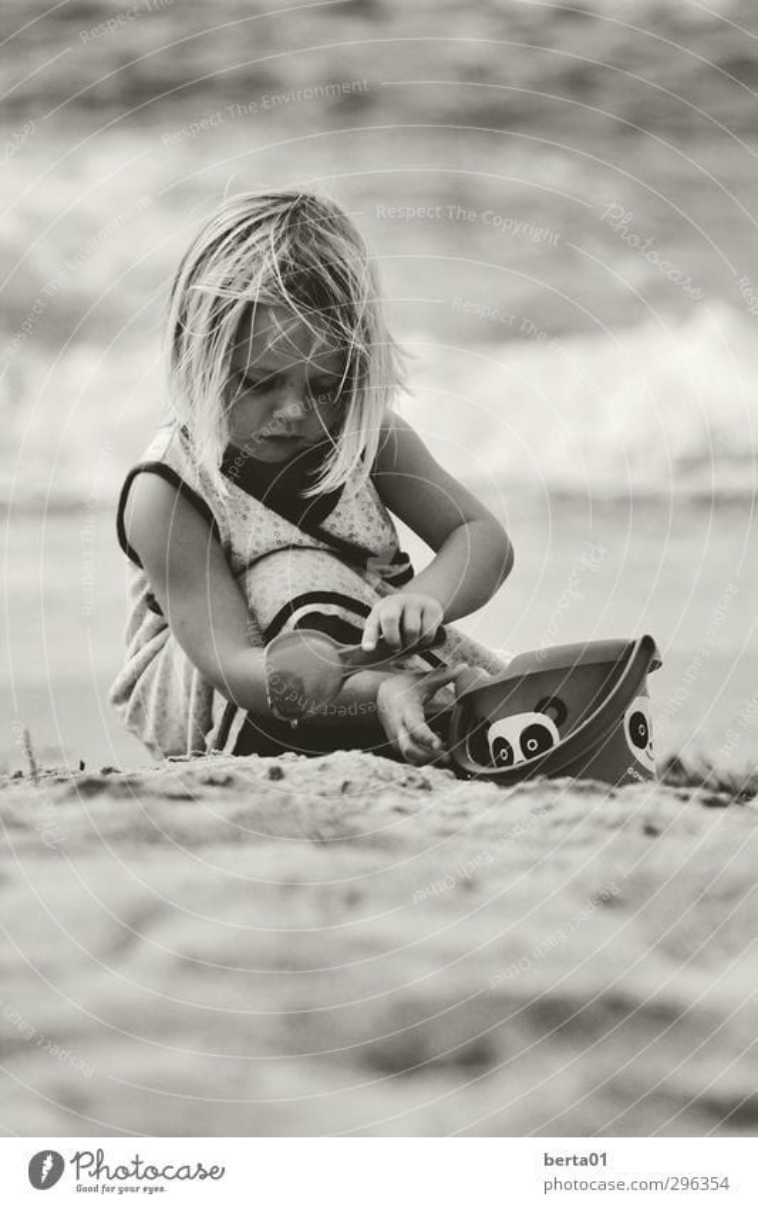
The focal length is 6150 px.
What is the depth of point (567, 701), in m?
4.547
